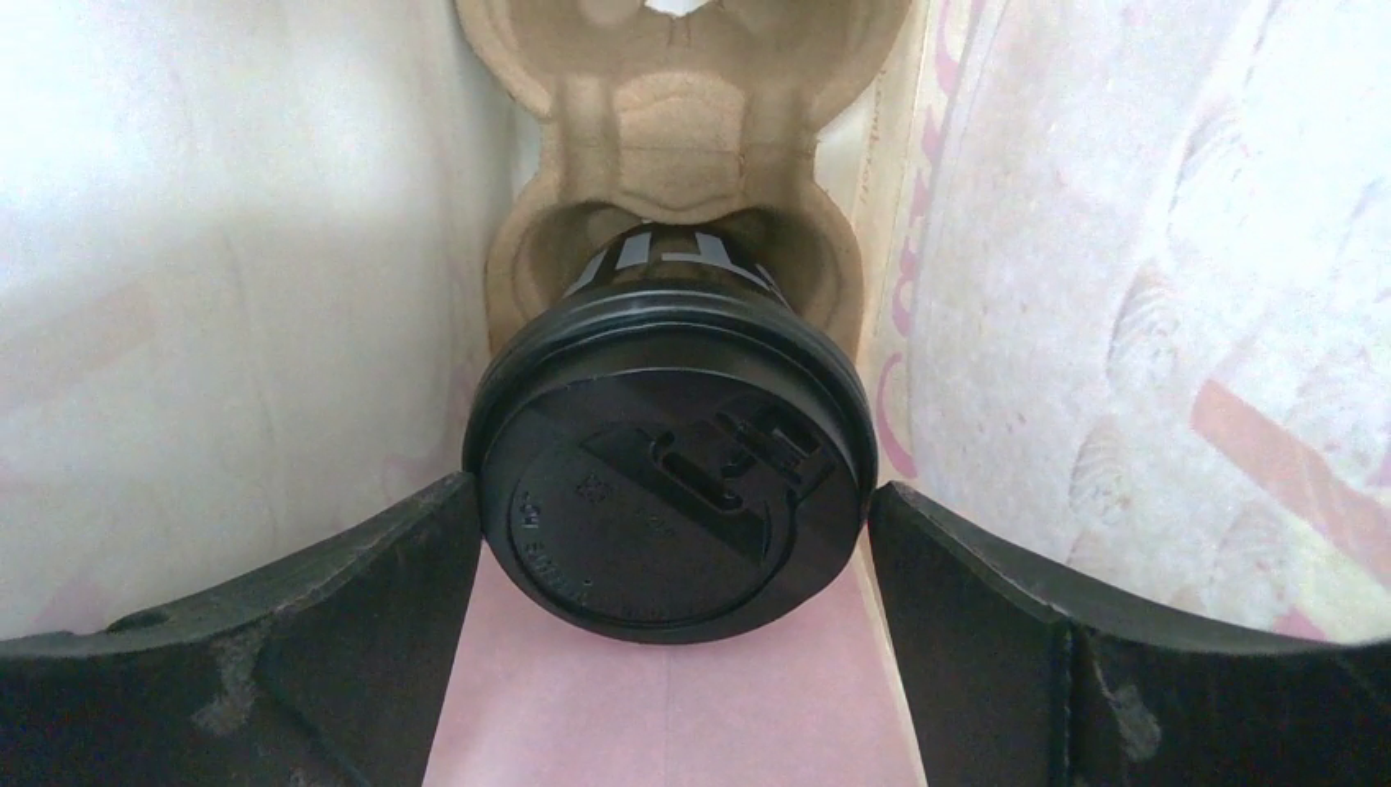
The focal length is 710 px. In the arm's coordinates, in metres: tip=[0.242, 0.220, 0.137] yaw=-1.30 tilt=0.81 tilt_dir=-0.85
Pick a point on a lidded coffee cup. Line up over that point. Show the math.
Lidded coffee cup: pixel (665, 466)
Where the gripper would land: (672, 488)
Offset right in the picture ≈ -0.008 m
Offset up in the picture ≈ 0.014 m
Picture right, in the arm's axes = (cos(yaw), sin(yaw)) = (cos(-1.30), sin(-1.30)) = (0.267, -0.964)
Picture up, in the arm's axes = (-sin(yaw), cos(yaw)) = (0.964, 0.267)
Move = offset right × picture right + offset up × picture up = -0.008 × (0.267, -0.964) + 0.014 × (0.964, 0.267) = (0.011, 0.011) m
Goal = tip + move = (0.242, 0.220) + (0.011, 0.011) = (0.253, 0.231) m
Distance to move = √(0.011² + 0.011²) = 0.016 m
Lined up before the move (within 0.02 m)? 0.016 < 0.02, so yes
